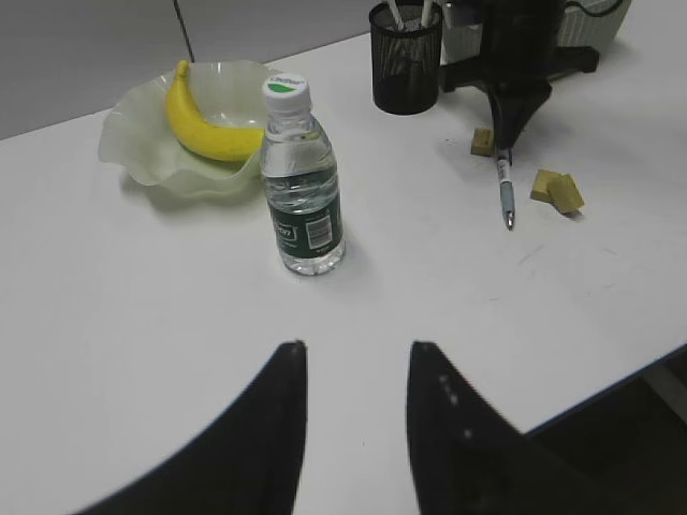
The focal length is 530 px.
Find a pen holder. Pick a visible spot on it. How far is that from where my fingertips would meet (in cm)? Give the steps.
Where the fingertips would meet: pixel (355, 393), depth ≈ 12.0 cm
Pen holder: pixel (406, 56), depth ≈ 56.1 cm
Ahead = object depth - fingertip depth = 56.1 - 12.0 = 44.1 cm
Right of the fingertips ≈ 6.3 cm
Down from the fingertips ≈ -22.8 cm
Straight-line distance = sqrt(ahead^2 + right^2 + down^2) = sqrt(44.1^2 + 6.3^2 + (-22.8)^2) = 50.0 cm
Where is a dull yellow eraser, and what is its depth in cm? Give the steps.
Location: (544, 176)
Edges: (538, 201), (550, 171)
Size in pixels = sqrt((550 - 538)^2 + (201 - 171)^2) = 32 px
True size ≈ 3.1 cm
Depth = focal length * true size / size in pixels = 530 * 3.1 / 32 = 51.3 cm
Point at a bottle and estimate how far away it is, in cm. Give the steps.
Location: (296, 155)
Edges: (263, 179), (336, 169)
Size in pixels = sqrt((336 - 263)^2 + (179 - 169)^2) = 74 px
True size ≈ 5.5 cm
Depth = focal length * true size / size in pixels = 530 * 5.5 / 74 = 39.4 cm
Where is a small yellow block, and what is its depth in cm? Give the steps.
Location: (564, 192)
Edges: (556, 178), (572, 210)
Size in pixels = sqrt((572 - 556)^2 + (210 - 178)^2) = 36 px
True size ≈ 3.1 cm
Depth = focal length * true size / size in pixels = 530 * 3.1 / 36 = 45.6 cm
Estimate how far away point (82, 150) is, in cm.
60.7
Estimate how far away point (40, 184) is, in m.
0.57
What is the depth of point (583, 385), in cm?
37.0
